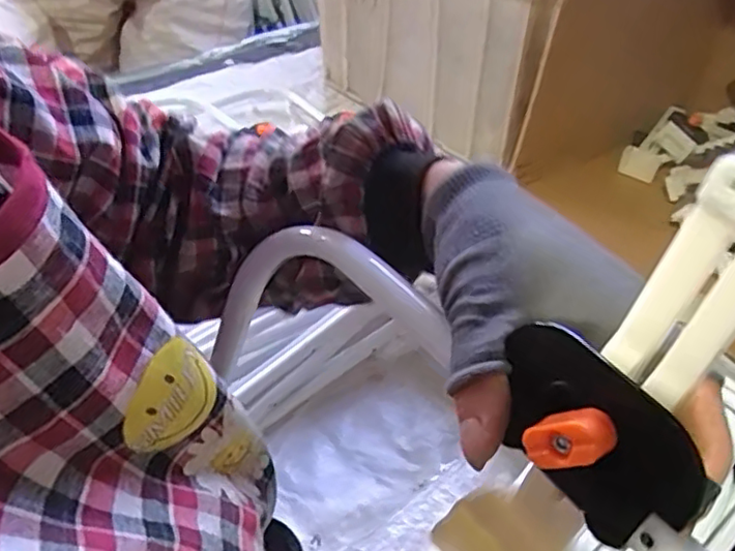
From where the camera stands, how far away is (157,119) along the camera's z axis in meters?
0.343

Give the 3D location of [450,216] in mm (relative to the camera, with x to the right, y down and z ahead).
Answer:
(34, -24, 261)

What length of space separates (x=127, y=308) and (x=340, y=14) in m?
1.080

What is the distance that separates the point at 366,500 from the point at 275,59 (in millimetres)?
1004

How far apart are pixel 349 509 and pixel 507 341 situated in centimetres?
47.6

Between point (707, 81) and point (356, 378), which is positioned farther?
point (707, 81)

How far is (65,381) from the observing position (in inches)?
6.64

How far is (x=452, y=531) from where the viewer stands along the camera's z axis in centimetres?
26.5

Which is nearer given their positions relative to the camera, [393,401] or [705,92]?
[393,401]

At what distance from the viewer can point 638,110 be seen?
1366 mm

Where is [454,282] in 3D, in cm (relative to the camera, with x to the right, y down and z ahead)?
(3.3, 0.3, 24.2)

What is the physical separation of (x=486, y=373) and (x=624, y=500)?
61mm

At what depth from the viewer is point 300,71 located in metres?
1.346

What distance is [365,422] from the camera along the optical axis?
0.724 metres

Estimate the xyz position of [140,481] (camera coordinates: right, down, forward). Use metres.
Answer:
(-0.071, 0.065, 0.206)

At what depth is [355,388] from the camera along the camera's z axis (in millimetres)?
770

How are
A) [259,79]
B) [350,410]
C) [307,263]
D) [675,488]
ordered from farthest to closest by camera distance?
[259,79] → [350,410] → [307,263] → [675,488]

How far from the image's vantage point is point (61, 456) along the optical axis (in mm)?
180

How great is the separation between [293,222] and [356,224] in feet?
0.140

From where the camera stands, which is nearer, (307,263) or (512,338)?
(512,338)

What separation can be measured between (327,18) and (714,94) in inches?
28.79

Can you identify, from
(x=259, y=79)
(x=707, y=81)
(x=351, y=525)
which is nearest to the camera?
(x=351, y=525)

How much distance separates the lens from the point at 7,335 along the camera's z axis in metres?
0.150
